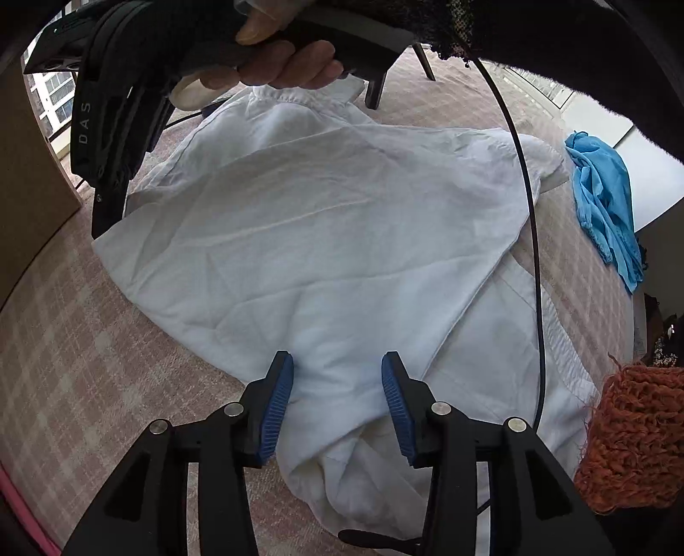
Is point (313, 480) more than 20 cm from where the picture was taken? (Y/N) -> N
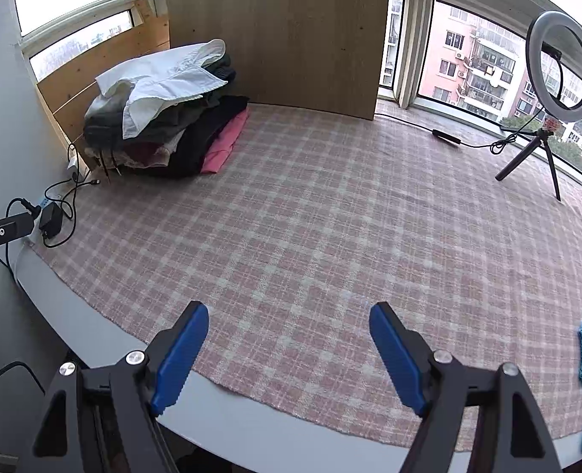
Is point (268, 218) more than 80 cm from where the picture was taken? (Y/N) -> N
